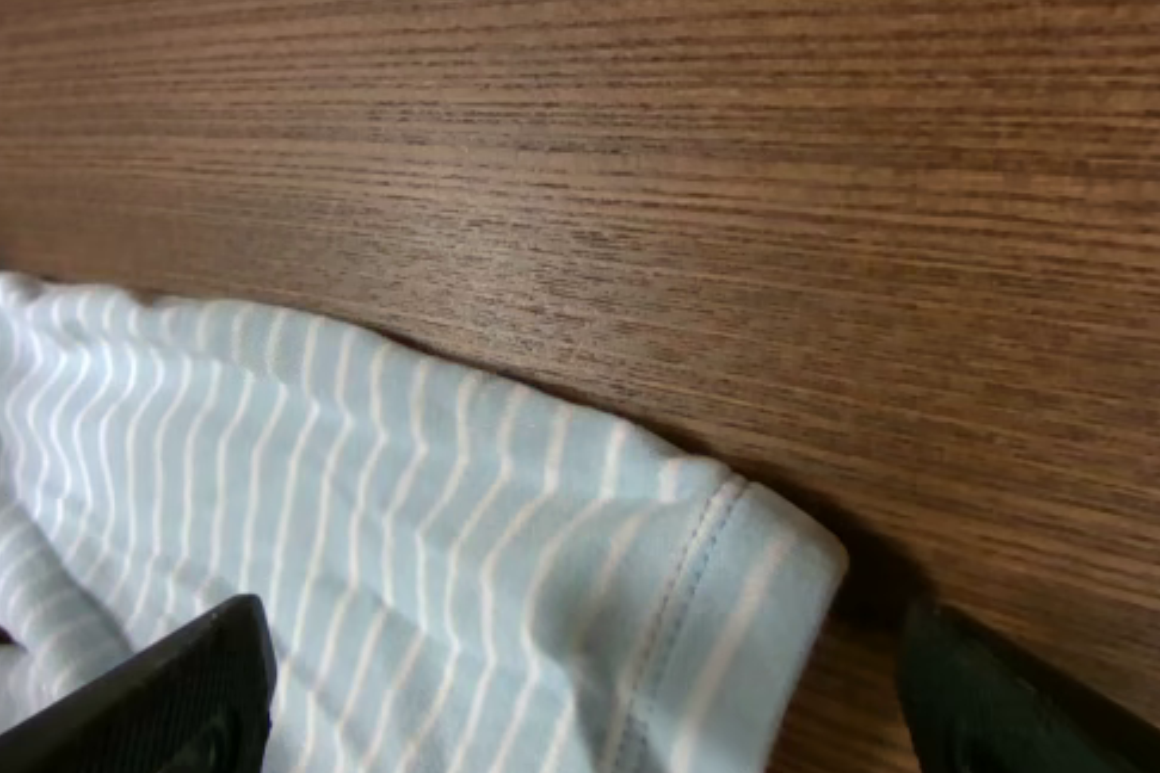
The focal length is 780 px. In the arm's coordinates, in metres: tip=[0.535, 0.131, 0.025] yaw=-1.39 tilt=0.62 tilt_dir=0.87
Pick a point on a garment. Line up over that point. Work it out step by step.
Garment: pixel (545, 592)
Going straight down, the gripper lands at: (687, 577)
Error right in the image ≈ -0.028 m
Error up in the image ≈ -0.006 m
Image right, in the arm's axes = (cos(yaw), sin(yaw)) = (cos(-1.39), sin(-1.39)) = (0.180, -0.984)
Image up, in the arm's axes = (-sin(yaw), cos(yaw)) = (0.984, 0.180)
Move = error right · image right + error up · image up = -0.028 · (0.180, -0.984) + (-0.006) · (0.984, 0.180) = (-0.011, 0.026) m
New position = tip + move = (0.535, 0.131) + (-0.011, 0.026) = (0.524, 0.157) m
Distance to move = √((-0.011)² + 0.026²) = 0.028 m
Already lined up (within 0.02 m)? 0.028 ≥ 0.02, so no
